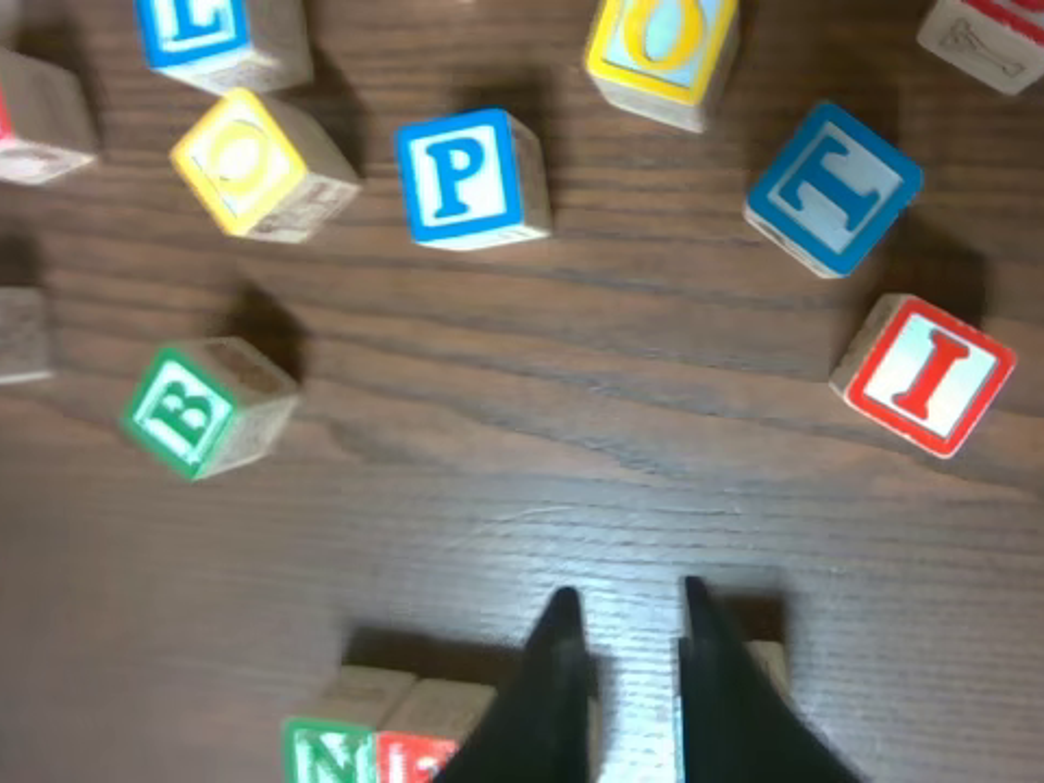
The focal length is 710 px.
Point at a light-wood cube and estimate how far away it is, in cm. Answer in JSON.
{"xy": [268, 175], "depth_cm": 18.7}
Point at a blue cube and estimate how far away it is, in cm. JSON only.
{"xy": [468, 153], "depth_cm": 17.7}
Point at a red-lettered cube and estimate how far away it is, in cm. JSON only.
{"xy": [921, 373], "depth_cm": 16.5}
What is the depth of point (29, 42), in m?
0.23
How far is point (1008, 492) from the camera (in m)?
0.19
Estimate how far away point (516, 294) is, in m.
0.21
